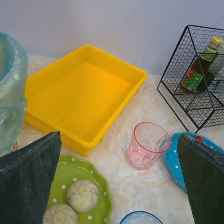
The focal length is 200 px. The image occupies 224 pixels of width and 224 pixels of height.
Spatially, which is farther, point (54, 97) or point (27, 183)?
point (54, 97)

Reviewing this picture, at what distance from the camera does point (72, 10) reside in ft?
2.079

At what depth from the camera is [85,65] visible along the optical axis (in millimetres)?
720

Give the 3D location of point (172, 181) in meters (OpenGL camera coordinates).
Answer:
(0.143, -0.163, -0.469)

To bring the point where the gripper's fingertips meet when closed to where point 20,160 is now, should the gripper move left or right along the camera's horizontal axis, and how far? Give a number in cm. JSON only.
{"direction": "left", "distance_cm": 4.6}

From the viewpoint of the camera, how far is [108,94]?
636 millimetres

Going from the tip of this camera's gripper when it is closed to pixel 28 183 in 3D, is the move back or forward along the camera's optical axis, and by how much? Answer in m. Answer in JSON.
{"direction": "back", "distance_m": 0.051}

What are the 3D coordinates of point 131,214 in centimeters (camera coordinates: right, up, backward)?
(3.0, -15.7, -30.5)

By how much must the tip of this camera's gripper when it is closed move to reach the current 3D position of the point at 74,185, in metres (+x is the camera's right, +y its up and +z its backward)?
(-0.073, -0.116, -0.223)

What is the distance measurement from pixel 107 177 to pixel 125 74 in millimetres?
380

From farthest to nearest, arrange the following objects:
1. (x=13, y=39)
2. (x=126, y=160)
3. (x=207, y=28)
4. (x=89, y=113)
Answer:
(x=207, y=28), (x=89, y=113), (x=126, y=160), (x=13, y=39)

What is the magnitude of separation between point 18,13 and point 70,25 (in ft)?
0.517

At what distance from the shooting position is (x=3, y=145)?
0.258 meters

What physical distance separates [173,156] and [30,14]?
0.600 m

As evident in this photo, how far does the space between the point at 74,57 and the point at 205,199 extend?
625 mm

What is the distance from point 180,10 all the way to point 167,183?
21.52 inches

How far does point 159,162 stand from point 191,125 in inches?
7.85

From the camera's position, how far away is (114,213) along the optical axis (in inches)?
15.27

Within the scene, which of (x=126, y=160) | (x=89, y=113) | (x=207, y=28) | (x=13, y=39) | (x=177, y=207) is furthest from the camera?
(x=207, y=28)

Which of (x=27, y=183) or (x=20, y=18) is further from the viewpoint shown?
(x=20, y=18)

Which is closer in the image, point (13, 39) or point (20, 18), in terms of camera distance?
point (13, 39)

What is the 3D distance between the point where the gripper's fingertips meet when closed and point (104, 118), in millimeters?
408

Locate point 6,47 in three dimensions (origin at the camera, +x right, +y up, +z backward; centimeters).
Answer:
(-14.6, 8.9, -28.1)

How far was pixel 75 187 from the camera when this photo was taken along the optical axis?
1.202ft

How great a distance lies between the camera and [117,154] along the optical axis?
0.486 metres

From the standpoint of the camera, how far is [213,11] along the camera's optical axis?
0.666m

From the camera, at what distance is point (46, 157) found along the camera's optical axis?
0.121m
